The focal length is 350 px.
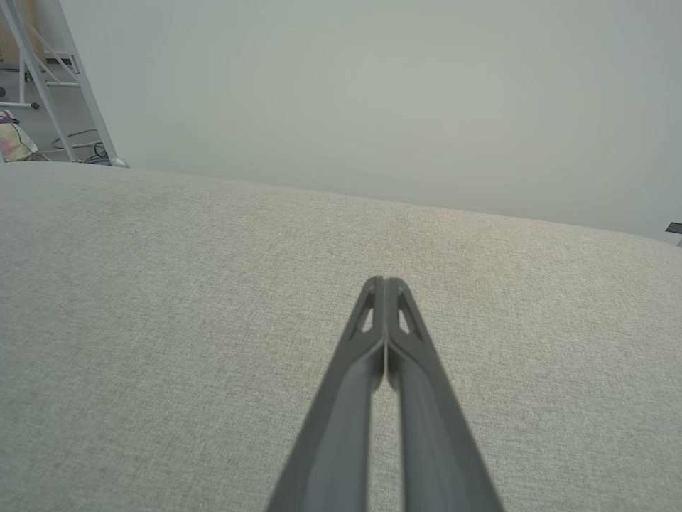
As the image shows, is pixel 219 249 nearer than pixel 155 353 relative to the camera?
No

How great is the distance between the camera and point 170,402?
231 millimetres

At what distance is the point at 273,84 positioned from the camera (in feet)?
2.019

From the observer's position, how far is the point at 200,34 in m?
0.600

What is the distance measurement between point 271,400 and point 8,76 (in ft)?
10.092

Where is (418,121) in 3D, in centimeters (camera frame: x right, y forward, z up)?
(13.0, 57.8, 22.8)

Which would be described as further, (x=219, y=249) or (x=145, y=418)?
(x=219, y=249)

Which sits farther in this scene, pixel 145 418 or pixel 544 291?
pixel 544 291

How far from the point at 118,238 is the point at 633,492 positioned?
0.461 metres

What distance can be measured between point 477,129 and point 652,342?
40.8 cm

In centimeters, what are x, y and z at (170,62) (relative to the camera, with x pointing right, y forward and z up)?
(-30.9, 64.9, 35.1)

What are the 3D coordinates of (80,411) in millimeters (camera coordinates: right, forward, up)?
(-164, 229, -98)

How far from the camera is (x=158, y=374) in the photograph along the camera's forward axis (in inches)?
9.68

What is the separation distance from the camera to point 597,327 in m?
0.277

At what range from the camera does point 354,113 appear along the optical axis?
1.977 ft

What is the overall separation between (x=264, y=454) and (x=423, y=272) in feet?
0.657

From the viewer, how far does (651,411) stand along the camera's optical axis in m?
0.220

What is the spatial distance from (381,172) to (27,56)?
1350 mm

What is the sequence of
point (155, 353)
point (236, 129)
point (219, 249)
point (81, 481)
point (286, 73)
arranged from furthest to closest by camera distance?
1. point (236, 129)
2. point (286, 73)
3. point (219, 249)
4. point (155, 353)
5. point (81, 481)

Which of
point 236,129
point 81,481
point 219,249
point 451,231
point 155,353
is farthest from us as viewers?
point 236,129

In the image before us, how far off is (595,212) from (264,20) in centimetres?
64.7

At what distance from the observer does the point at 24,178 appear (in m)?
0.490

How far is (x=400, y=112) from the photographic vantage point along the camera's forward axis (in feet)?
1.897
